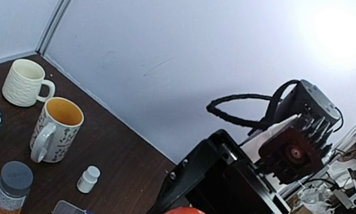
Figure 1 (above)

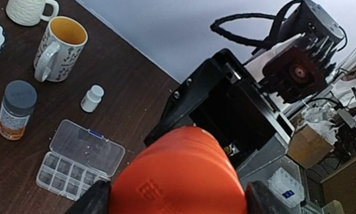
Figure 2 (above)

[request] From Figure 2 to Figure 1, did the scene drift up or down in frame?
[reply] down
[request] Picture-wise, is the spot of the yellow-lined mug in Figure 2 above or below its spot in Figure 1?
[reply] above
